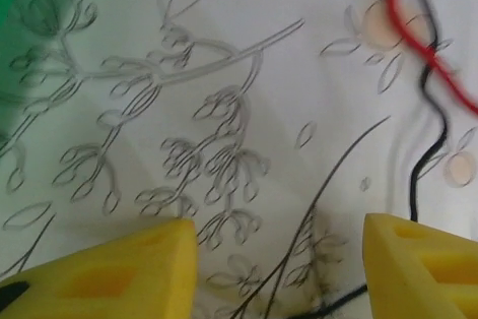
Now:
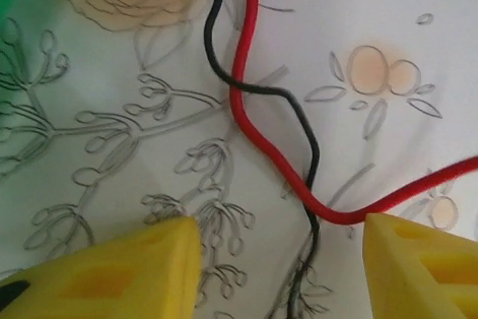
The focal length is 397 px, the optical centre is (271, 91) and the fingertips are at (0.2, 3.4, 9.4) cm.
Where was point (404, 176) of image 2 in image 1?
[421, 129]
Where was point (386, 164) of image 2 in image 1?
[402, 118]
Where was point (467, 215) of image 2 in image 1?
out of view
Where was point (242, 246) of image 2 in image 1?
[257, 193]
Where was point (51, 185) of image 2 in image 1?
[78, 125]
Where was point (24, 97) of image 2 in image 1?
[57, 43]
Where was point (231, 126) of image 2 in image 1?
[248, 75]
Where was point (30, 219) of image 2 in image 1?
[59, 158]
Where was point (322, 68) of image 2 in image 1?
[338, 22]
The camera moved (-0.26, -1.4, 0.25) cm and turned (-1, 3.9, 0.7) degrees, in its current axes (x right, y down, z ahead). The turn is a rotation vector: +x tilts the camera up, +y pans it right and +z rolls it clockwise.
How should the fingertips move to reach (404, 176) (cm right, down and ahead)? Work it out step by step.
Match in image 1: (421, 129)
Lens distortion: small
Corrected for the turn = (421, 129) rotated by (1, -3.9, -0.7) degrees = (391, 120)
Disparity in y = 120 - 176 = -56 px
Pixels from centre = 120 - 91 = 29 px
Depth = (focal length · move down - pixels from centre · move ahead) / disparity = (397 · (-1.4) - 29 · 0.25) / (-56) = (-555.8 - 7.25) / (-56) = -563.05 / (-56) = 10.1 cm
Right of the camera = (x - centre x) · depth / focal length = (404 - 271) · 10.1 / 397 = 3.4 cm
Down from the camera = (y - centre y) · depth / focal length = (176 - 91) · 10.1 / 397 = 2.2 cm
From the fingertips = (right, down, depth) - fingertips = (3.4, 2.2, 10.1) - (0.2, 3.4, 9.4) = (3.2, -1.2, 0.7) cm
Between the fingers? maybe
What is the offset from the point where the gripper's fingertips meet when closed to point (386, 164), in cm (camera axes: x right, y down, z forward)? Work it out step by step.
Match in image 1: (402, 118)
Lens distortion: small
Corrected for the turn = (402, 118) rotated by (1, -3.9, -0.7) degrees = (373, 109)
Disparity in y = 109 - 164 = -55 px
Pixels from centre = 109 - 91 = 18 px
Depth = (focal length · move down - pixels from centre · move ahead) / disparity = (397 · (-1.4) - 18 · 0.25) / (-55) = (-555.8 - 4.5) / (-55) = -560.3 / (-55) = 10.2 cm
Right of the camera = (x - centre x) · depth / focal length = (386 - 271) · 10.2 / 397 = 3.0 cm
Down from the camera = (y - centre y) · depth / focal length = (164 - 91) · 10.2 / 397 = 1.9 cm
From the fingertips = (right, down, depth) - fingertips = (3.0, 1.9, 10.2) - (0.2, 3.4, 9.4) = (2.8, -1.5, 0.8) cm
Between the fingers? maybe
